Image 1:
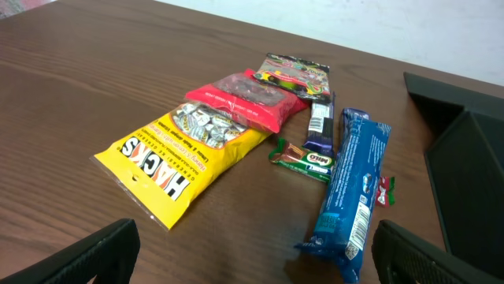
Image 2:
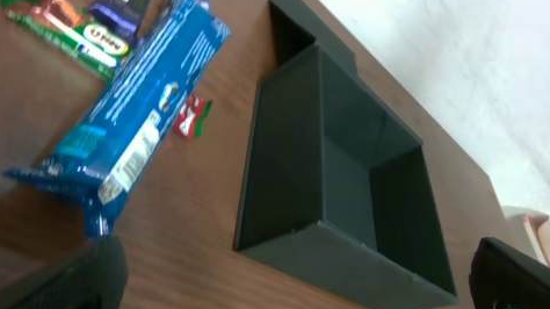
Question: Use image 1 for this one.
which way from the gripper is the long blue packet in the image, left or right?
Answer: Right.

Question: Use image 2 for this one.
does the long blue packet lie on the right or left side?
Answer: Left.

